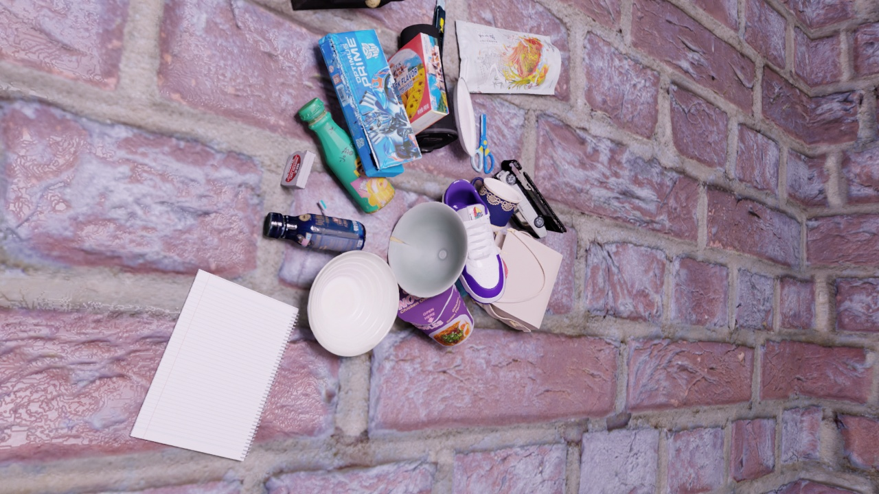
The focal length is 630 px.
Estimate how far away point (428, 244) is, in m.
1.095
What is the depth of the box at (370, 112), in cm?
104.4
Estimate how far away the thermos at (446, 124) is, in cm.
116.4
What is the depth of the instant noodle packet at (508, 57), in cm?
134.9
